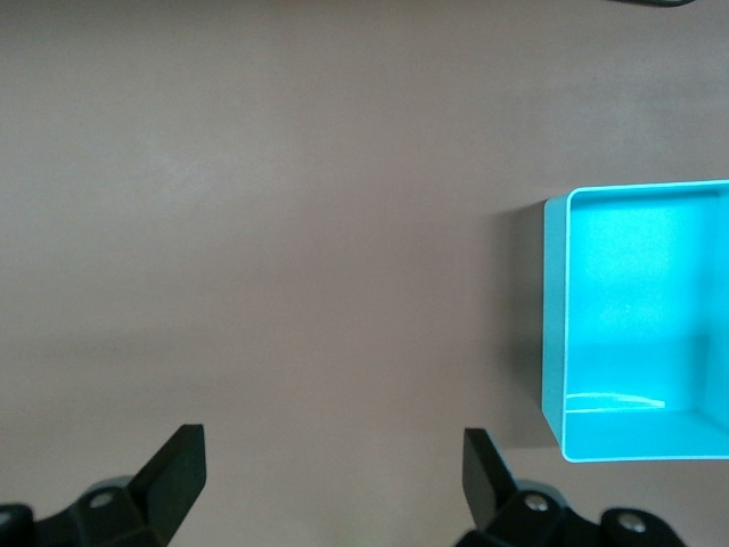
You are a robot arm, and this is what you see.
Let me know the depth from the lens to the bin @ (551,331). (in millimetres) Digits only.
554

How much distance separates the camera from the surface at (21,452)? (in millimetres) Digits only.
662

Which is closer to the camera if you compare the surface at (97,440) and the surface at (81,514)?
surface at (81,514)

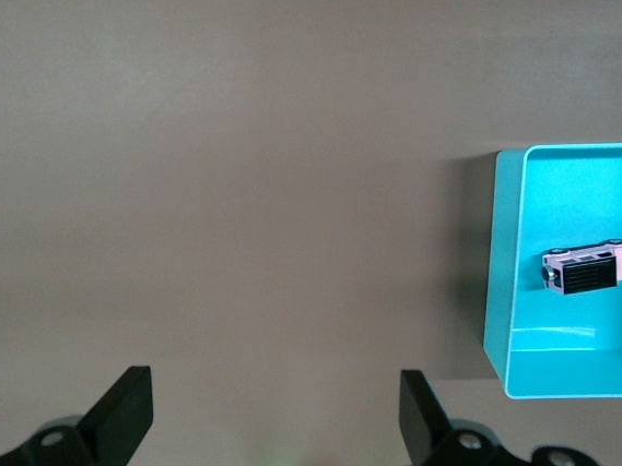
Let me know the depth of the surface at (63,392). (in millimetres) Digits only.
666

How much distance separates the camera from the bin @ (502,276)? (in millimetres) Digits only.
564

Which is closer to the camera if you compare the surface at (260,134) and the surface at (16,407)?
surface at (260,134)

